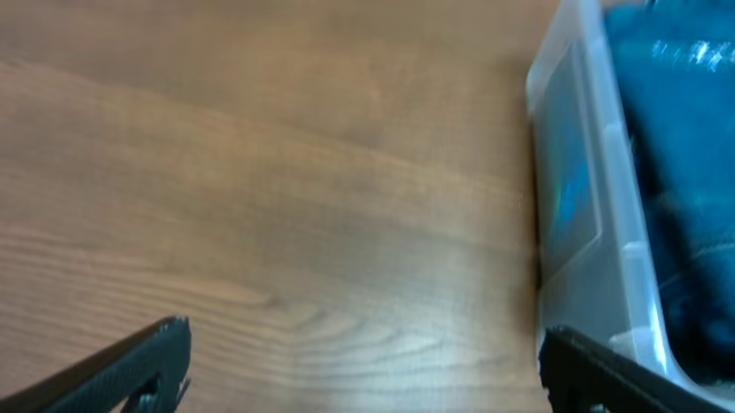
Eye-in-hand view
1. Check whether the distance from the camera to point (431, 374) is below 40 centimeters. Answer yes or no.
Yes.
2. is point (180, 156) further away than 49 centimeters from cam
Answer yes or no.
No.
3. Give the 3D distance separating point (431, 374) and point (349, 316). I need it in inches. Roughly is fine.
3 inches.
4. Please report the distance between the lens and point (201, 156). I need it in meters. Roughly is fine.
0.35 meters.
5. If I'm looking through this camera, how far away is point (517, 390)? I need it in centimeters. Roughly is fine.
28 centimeters.
